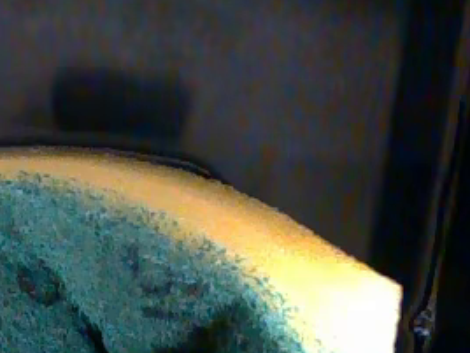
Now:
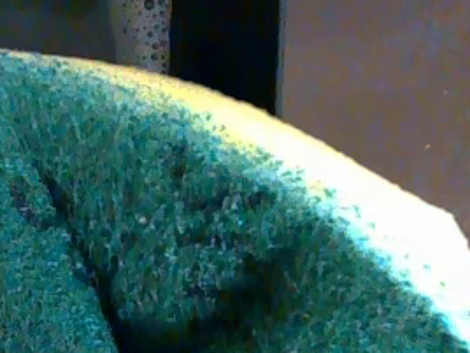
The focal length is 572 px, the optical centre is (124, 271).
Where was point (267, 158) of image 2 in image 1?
moved
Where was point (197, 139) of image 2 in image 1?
moved
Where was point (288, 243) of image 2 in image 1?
moved
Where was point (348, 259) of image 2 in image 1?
moved
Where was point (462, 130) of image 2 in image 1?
out of view
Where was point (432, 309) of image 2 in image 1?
moved
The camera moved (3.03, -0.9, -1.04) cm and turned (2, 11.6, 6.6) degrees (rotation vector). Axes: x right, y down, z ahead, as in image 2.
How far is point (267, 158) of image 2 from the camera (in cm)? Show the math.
Same point in image 1: it moved, so can't triangulate
Depth ≈ 6.5 cm
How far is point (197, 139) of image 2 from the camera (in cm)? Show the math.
Same point in image 1: it moved, so can't triangulate
Depth ≈ 6.6 cm
